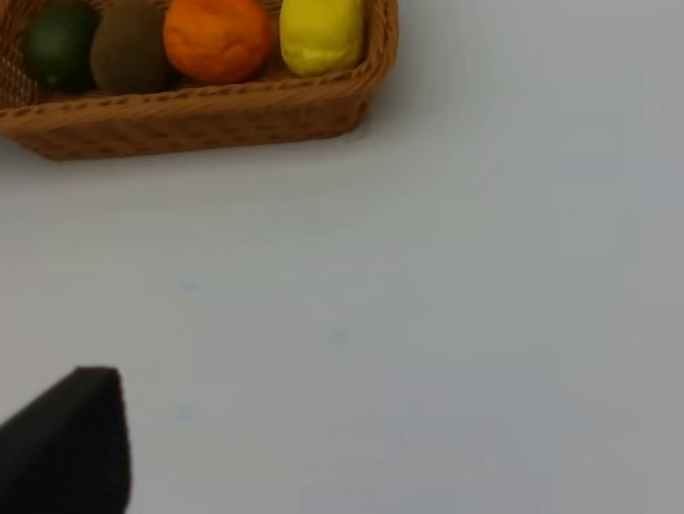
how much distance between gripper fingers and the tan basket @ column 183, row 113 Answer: 412 mm
